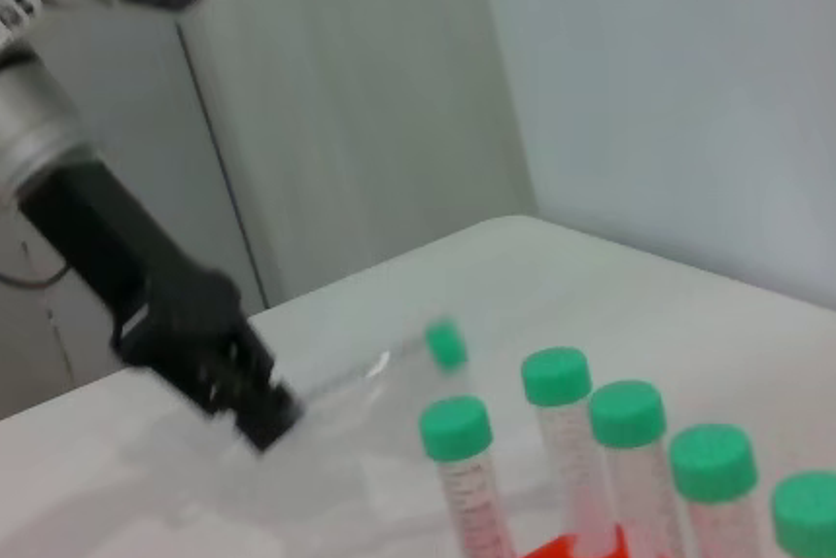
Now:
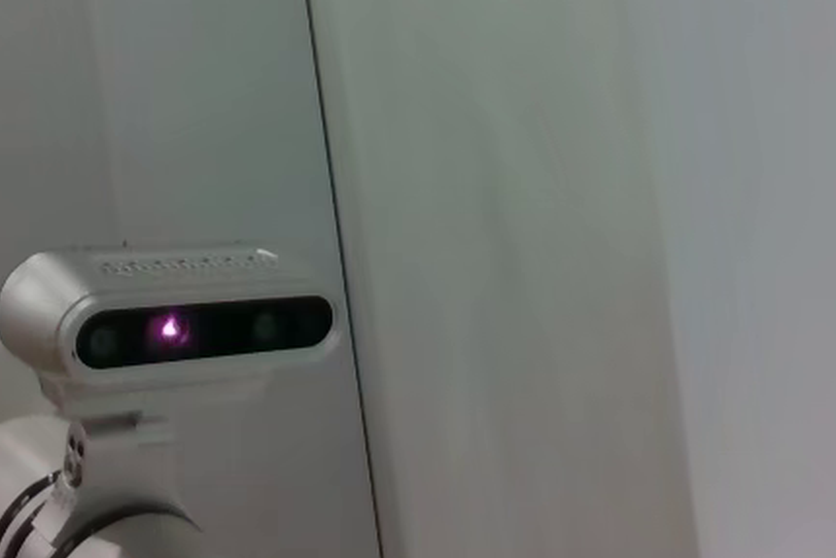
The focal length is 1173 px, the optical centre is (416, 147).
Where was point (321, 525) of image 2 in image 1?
[195, 236]
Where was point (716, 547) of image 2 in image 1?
[539, 139]
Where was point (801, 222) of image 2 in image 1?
out of view
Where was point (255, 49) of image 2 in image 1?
out of view
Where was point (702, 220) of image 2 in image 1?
out of view
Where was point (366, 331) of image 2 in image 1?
[204, 49]
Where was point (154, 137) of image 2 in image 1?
out of view
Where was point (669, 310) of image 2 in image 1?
out of view
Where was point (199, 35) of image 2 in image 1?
out of view
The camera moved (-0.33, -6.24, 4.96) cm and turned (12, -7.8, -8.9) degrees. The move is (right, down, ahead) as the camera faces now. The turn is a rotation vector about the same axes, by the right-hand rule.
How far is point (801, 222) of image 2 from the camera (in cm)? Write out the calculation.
Match in image 1: out of view, so can't triangulate
Depth: about 60.9 cm
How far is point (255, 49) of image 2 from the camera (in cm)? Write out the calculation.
Match in image 1: out of view, so can't triangulate
Depth: about 153.1 cm
